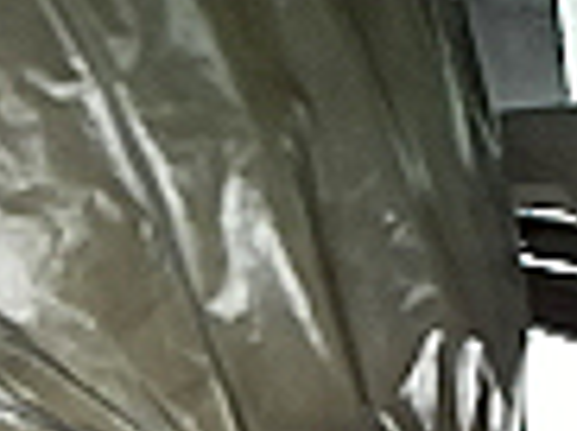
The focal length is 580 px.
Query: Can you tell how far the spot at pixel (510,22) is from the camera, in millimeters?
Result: about 574 mm
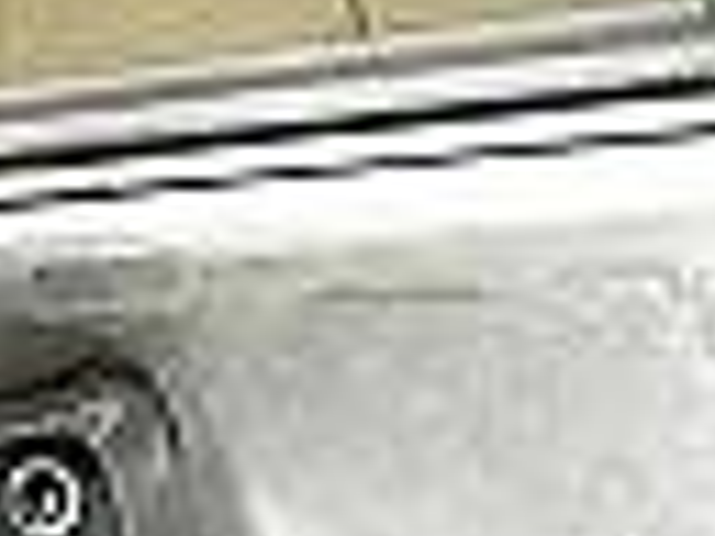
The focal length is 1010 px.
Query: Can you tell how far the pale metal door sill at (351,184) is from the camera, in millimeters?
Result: about 998 mm
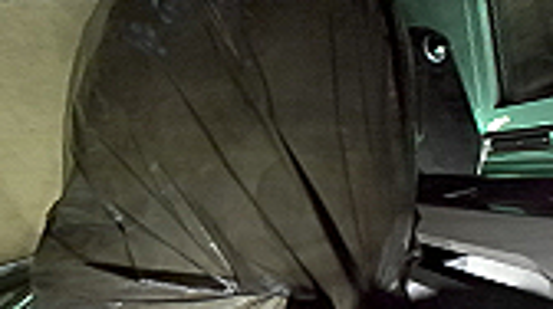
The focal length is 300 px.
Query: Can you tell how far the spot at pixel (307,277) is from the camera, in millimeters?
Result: about 127 mm
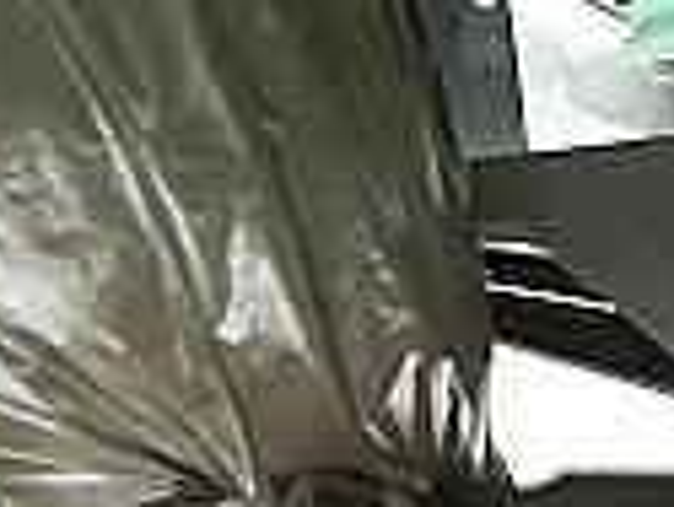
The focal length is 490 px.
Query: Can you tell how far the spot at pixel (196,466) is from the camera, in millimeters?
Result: about 139 mm
